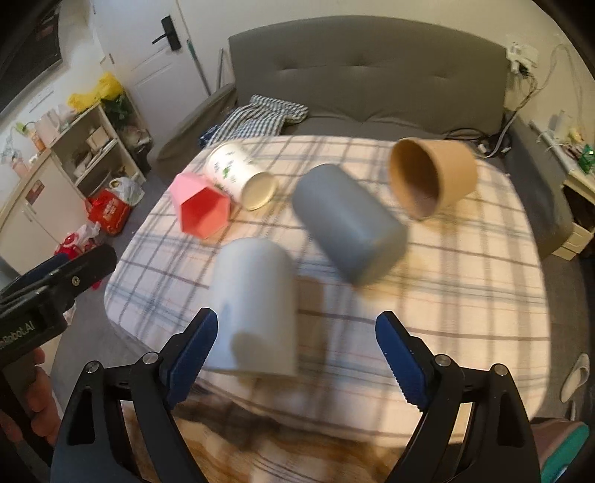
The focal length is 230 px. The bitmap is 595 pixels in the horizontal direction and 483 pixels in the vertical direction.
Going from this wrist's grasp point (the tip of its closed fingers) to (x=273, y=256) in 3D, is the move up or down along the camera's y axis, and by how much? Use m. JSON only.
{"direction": "up", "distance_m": 0.031}

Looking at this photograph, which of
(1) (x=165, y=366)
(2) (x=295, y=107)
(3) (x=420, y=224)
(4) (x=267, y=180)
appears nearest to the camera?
(1) (x=165, y=366)

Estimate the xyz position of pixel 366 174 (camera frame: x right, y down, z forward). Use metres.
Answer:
(0.094, -0.102, 0.290)

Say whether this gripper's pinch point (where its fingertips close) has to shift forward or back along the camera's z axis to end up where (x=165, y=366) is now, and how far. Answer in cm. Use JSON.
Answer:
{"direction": "back", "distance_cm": 6.7}

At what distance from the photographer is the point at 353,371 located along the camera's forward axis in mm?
162

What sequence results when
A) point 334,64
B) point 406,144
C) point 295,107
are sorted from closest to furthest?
point 406,144
point 334,64
point 295,107

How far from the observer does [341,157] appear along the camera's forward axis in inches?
12.63

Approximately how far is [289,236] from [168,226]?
0.19 m

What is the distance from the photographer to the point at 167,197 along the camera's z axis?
345 millimetres

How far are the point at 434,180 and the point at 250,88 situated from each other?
3.107 feet

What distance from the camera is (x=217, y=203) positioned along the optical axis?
0.26m

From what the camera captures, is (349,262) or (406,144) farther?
(406,144)

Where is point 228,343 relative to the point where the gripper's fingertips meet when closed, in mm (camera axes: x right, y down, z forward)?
(-44, 22, 0)

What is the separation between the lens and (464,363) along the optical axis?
141 mm

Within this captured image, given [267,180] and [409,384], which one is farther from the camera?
[267,180]

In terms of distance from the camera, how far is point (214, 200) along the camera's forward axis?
0.826ft

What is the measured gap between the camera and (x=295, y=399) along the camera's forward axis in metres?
0.15

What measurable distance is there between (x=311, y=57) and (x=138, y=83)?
137.9cm

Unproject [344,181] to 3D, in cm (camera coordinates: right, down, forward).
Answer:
(4.1, -5.9, 19.1)

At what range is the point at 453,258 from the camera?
0.20m

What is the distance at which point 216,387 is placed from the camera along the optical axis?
0.17 meters

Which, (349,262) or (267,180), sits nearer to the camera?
(349,262)

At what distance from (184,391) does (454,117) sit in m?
0.97

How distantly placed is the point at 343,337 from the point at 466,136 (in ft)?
2.92

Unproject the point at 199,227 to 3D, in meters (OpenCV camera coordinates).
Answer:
(-0.118, -0.026, 0.258)

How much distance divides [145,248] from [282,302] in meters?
0.25

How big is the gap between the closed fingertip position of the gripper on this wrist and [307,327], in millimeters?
70
